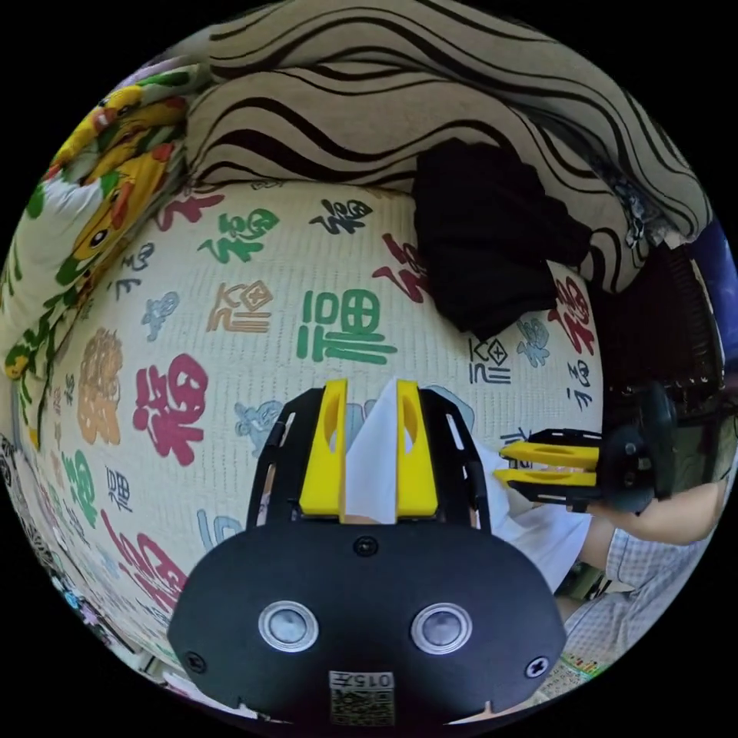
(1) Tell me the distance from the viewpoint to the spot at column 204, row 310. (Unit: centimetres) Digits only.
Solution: 21.2
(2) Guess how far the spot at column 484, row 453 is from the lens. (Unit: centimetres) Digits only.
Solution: 24.3
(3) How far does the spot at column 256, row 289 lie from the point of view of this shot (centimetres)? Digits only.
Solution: 23.2
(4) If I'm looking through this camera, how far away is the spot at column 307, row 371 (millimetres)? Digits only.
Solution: 228
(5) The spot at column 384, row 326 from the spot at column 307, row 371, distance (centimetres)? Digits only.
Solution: 10.4
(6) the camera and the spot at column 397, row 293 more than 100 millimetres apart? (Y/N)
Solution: Y
